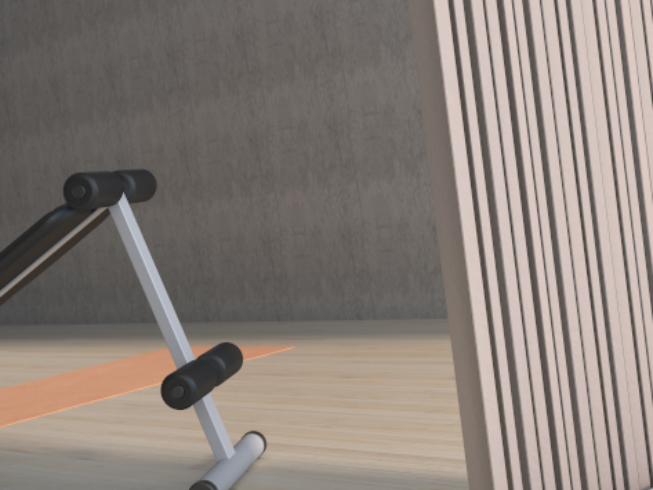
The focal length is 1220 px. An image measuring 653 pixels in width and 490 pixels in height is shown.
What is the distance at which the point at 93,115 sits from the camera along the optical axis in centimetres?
665

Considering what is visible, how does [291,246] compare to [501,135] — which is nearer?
[501,135]

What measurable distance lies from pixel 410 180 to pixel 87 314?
7.96 ft

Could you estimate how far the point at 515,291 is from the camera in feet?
4.39

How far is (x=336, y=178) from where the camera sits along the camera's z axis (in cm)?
559

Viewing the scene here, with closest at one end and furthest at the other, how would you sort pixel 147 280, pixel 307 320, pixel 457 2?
pixel 457 2, pixel 147 280, pixel 307 320

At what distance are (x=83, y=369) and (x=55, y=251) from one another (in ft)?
7.19

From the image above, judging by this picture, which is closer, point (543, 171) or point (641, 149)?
point (543, 171)

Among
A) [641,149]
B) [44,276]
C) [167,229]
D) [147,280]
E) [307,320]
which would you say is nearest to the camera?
[641,149]

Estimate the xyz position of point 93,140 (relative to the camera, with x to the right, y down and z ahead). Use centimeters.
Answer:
(-129, -58, 668)

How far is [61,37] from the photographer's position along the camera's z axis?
675cm

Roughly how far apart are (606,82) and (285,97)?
168 inches

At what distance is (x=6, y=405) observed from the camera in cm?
430

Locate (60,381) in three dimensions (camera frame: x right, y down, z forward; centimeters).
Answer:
(-104, 54, 473)

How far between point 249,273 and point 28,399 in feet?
6.06

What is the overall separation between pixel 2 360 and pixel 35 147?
5.90 feet

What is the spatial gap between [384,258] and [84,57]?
225 cm

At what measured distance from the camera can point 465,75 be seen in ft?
4.26

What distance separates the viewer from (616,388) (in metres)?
1.50

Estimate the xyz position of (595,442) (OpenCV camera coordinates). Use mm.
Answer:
(307, 227, 1458)

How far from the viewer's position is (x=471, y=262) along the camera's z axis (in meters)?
1.29

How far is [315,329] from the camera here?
215 inches

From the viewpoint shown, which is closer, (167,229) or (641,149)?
(641,149)
